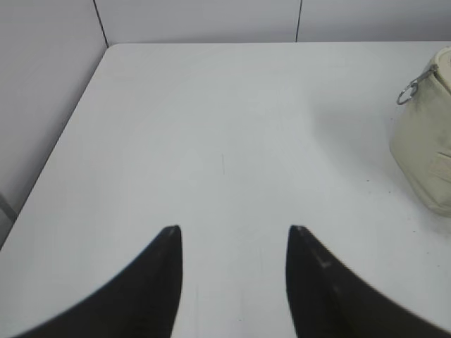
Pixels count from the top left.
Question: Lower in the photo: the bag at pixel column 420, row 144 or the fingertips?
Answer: The fingertips.

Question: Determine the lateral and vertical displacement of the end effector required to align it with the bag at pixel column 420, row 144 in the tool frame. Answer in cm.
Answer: 22 cm to the right, 6 cm down.

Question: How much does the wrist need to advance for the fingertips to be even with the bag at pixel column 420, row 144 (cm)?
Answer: 28 cm.

